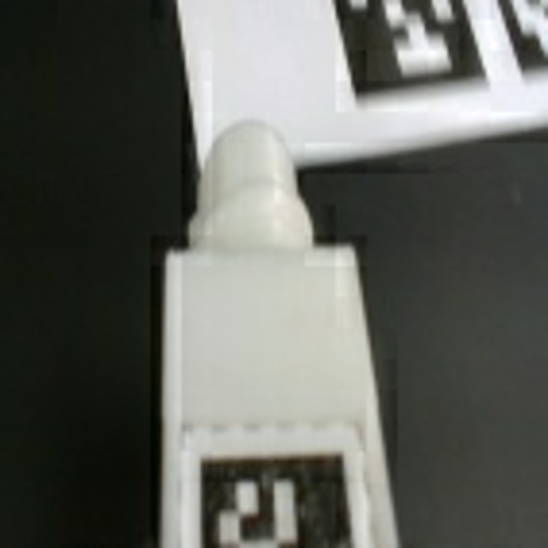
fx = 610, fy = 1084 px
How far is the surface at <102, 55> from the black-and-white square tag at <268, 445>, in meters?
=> Around 0.117 meters, point to point.
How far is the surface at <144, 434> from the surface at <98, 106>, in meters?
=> Around 0.058 meters, point to point.
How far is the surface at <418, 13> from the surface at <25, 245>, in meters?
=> Around 0.132 meters, point to point.
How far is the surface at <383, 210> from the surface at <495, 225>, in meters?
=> Around 0.035 meters, point to point.
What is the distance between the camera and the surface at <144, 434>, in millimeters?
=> I'd estimate 145 millimeters.
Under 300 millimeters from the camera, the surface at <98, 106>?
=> Yes
